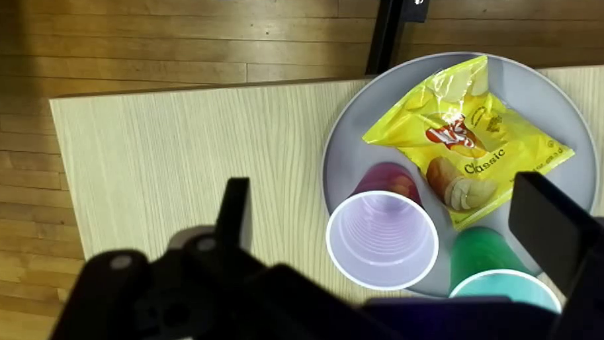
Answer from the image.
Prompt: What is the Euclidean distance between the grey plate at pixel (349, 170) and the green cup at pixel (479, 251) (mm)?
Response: 148

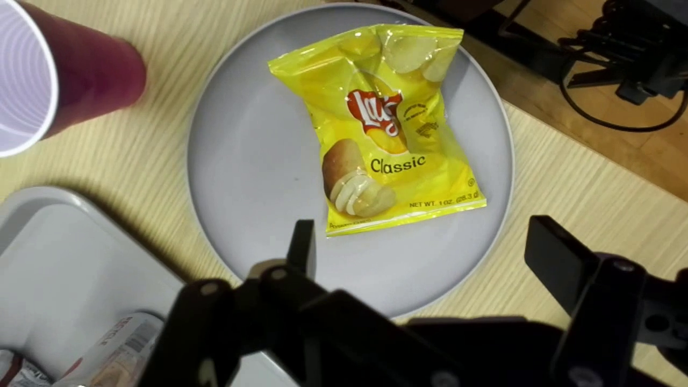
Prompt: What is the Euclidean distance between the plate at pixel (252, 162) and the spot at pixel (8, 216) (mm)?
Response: 215

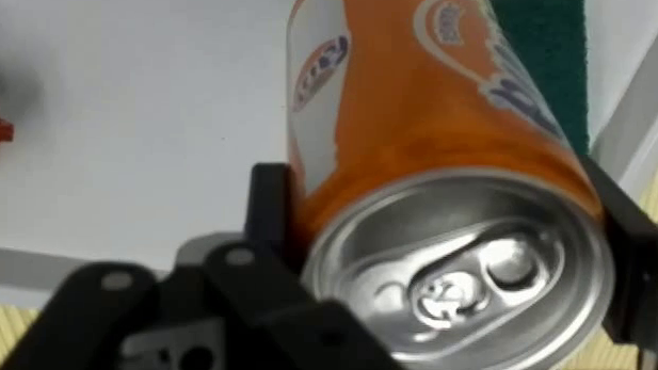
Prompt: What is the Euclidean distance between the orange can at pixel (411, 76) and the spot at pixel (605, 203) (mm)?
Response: 42

